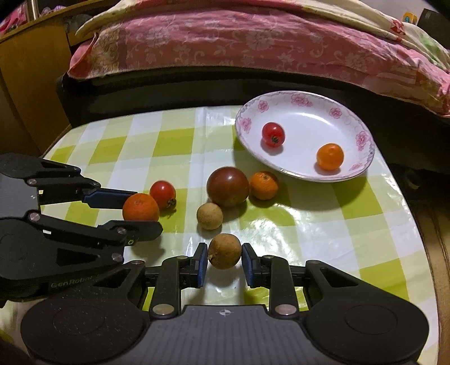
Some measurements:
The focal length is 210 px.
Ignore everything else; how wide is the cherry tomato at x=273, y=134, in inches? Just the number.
1.1
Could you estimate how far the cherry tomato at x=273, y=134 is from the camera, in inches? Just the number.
9.3
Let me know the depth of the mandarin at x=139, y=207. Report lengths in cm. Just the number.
15.9
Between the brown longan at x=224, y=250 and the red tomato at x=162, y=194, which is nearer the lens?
brown longan
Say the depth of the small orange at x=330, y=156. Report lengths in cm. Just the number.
20.9
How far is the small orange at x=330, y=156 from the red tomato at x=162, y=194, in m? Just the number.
0.186
